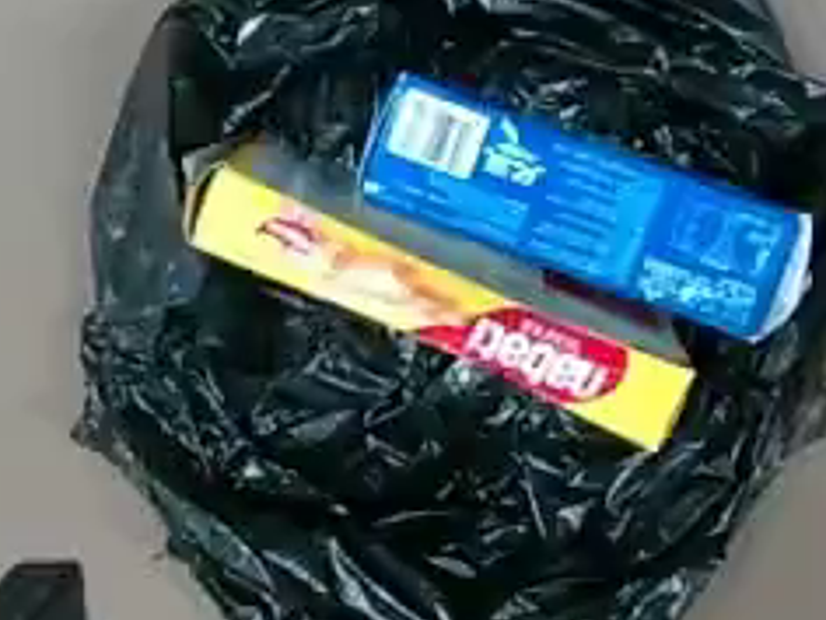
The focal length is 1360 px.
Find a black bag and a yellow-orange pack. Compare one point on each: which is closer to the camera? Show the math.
Black bag: pixel (432, 541), depth: about 62.7 cm
Yellow-orange pack: pixel (267, 215), depth: about 50.8 cm
Depths: 50.8 < 62.7
Answer: yellow-orange pack
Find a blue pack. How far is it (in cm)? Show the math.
Position in the image: (680, 243)
Opposite edges: (371, 134), (803, 287)
Size in pixels = sqrt((803 - 371)^2 + (287 - 134)^2) = 458 px
Physical size: about 18.7 cm
Distance = focal length * physical size / size in pixels = 1360 * 18.7 / 458 = 55.5 cm
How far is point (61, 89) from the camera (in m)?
0.59
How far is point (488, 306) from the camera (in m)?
0.52
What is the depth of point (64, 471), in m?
0.63
